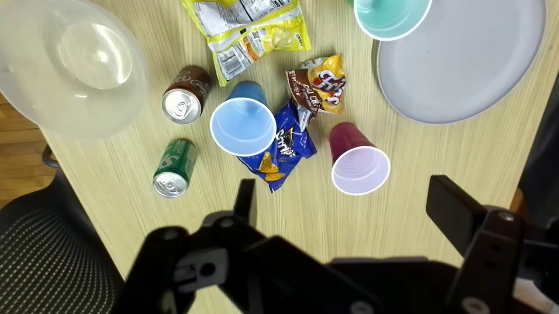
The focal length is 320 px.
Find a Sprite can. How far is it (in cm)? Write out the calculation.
Location: (177, 158)
Opposite edges: (163, 196), (190, 140)
Apparent size = sqrt((190 - 163)^2 + (196 - 140)^2) = 62 px
Real size ≈ 11.2 cm
Distance = focal length * real size / apparent size = 320 * 11.2 / 62 = 57.8 cm
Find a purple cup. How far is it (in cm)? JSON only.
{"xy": [349, 144], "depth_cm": 50.6}
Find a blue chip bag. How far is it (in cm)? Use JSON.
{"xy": [290, 153], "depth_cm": 55.8}
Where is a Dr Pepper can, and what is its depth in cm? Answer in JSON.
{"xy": [188, 93], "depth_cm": 43.5}
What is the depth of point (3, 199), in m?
1.650
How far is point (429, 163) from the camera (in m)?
0.638
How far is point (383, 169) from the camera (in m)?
0.525
